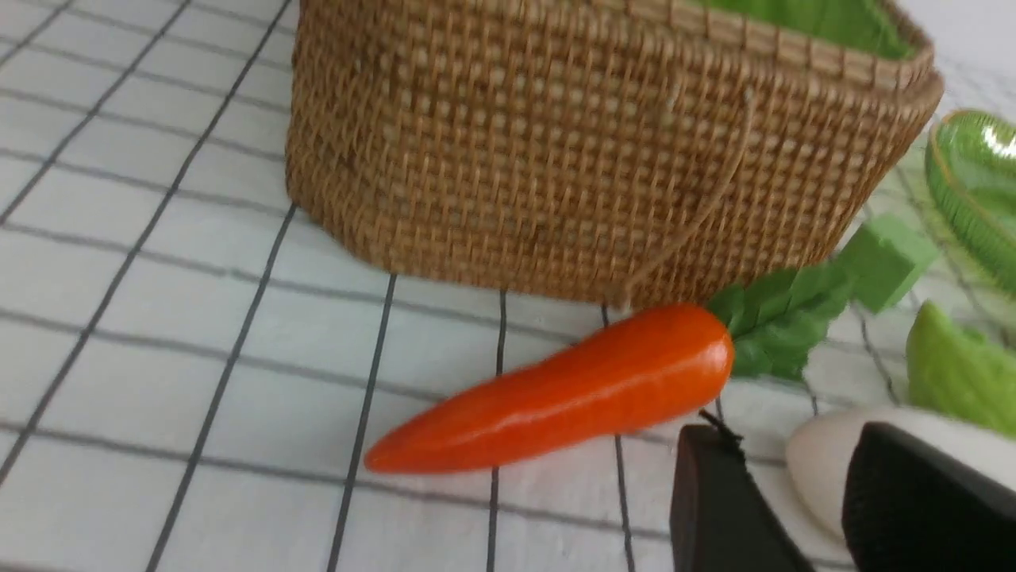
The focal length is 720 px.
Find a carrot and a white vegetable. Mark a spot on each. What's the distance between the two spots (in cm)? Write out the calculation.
Carrot: at (571, 389), depth ≈ 25.2 cm
White vegetable: at (817, 476), depth ≈ 26.9 cm
Gap across the image ≈ 9.9 cm
Depth gap = 26.9 - 25.2 = 1.7 cm
Distance = √(gap across the image² + depth gap²) = √(9.9² + 1.7²) = 10.0 cm
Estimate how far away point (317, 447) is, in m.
0.24
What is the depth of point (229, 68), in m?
0.38
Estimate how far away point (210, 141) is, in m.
0.33
